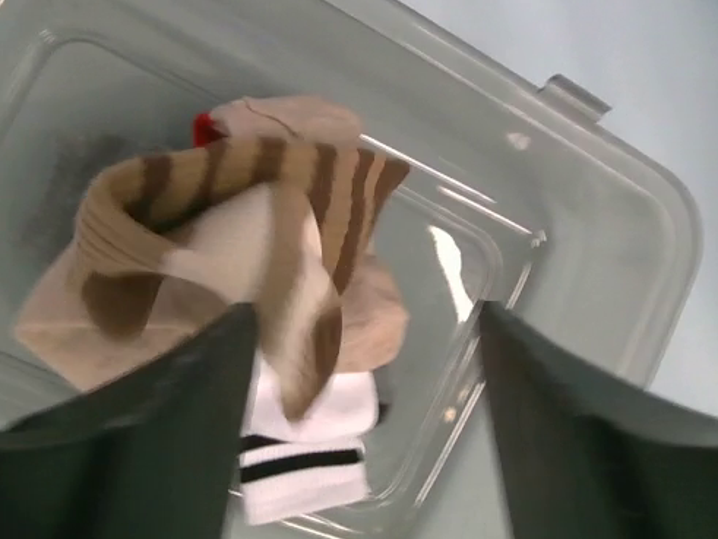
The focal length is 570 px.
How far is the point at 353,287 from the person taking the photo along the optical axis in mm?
269

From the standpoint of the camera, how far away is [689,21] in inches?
15.09

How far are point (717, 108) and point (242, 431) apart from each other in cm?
41.2

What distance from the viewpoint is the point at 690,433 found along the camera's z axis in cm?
6.4

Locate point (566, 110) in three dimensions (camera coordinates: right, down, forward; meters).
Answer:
(0.099, -0.076, 0.265)

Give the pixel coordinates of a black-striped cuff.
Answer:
(303, 455)

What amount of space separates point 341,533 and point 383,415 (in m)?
0.076

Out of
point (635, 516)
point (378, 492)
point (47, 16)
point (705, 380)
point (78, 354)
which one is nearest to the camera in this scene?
point (635, 516)

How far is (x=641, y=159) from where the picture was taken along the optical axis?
28.1 cm

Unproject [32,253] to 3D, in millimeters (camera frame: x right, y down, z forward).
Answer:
(-176, -9, 307)

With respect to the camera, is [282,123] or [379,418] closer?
[282,123]

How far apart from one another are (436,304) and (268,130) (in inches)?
6.23

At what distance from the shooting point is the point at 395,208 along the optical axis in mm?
346

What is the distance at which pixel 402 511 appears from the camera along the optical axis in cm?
35.6

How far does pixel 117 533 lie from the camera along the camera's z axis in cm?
7.0

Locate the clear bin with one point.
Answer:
(603, 184)

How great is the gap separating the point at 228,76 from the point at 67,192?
0.108 m

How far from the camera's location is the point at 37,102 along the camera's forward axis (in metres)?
0.303

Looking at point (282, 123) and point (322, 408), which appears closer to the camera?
point (282, 123)
